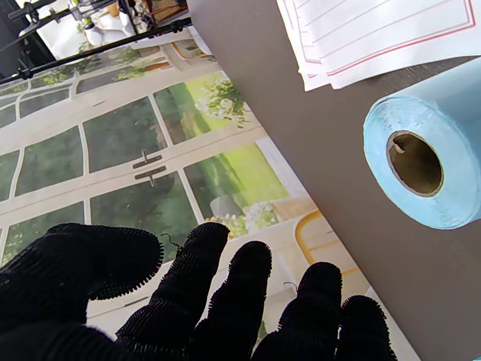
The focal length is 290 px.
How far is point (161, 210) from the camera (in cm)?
57.1
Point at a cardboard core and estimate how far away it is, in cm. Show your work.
Location: (415, 163)
Edges: (391, 137), (439, 189)
Apparent size = sqrt((439 - 391)**2 + (189 - 137)**2) = 71 px
Actual size ~ 4.2 cm
Distance from the camera = focal length * actual size / apparent size = 290 * 4.2 / 71 = 17.2 cm
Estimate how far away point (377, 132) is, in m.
0.193
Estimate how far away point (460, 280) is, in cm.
26.0
